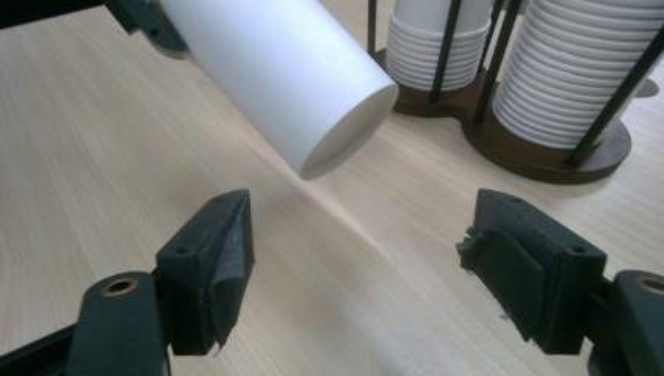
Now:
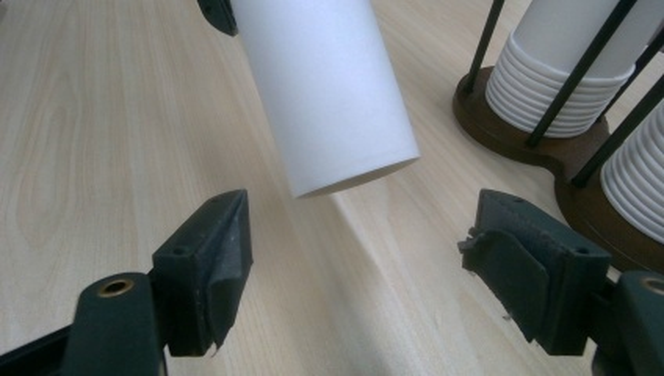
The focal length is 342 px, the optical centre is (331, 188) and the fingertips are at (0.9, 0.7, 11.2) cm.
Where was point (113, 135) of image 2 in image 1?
[38, 189]
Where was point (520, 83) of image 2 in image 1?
[410, 51]
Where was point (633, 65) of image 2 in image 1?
[489, 18]
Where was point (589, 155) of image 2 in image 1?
[478, 95]
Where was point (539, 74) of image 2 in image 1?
[421, 39]
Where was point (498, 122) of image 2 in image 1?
[404, 90]
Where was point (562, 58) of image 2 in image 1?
[435, 21]
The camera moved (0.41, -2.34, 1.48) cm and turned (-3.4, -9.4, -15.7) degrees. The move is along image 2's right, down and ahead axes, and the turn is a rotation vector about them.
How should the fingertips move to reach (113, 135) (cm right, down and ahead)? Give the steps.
Same point in image 1: (38, 189)
Lens distortion: small
Without the rotation = (38, 189) rotated by (3.4, 9.4, 15.7) degrees = (133, 106)
Shift in y = 106 - 135 = -29 px
Pixels from centre = 106 - 188 = -82 px
Depth = (focal length · move down - pixels from centre · move ahead) / shift = (342 · (-2.34) - (-82) · 1.48) / (-29) = (-800.28 - (-121.36)) / (-29) = -678.92 / (-29) = 23.4 cm
Right of the camera ≈ -15.1 cm
Down from the camera ≈ -3.6 cm
Offset = (right, down, depth) - fingertips = (-15.1, -3.6, 23.4) - (0.9, 0.7, 11.2) = (-16.0, -4.3, 12.2) cm
Between the fingers? no
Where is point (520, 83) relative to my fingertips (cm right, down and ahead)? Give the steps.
Same point in image 1: (410, 51)
Lens distortion: small
Without the rotation = (410, 51) rotated by (3.4, 9.4, 15.7) degrees = (515, 55)
Shift in y = 55 - 83 = -28 px
Pixels from centre = 55 - 188 = -133 px
Depth = (focal length · move down - pixels from centre · move ahead) / shift = (342 · (-2.34) - (-133) · 1.48) / (-28) = (-800.28 - (-196.84)) / (-28) = -603.44 / (-28) = 21.6 cm
Right of the camera = (x - centre x) · depth / focal length = (520 - 331) · 21.6 / 342 = 11.9 cm
Down from the camera = (y - centre y) · depth / focal length = (83 - 188) · 21.6 / 342 = -6.6 cm
Offset = (right, down, depth) - fingertips = (11.9, -6.6, 21.6) - (0.9, 0.7, 11.2) = (11.0, -7.3, 10.4) cm
Between the fingers? no
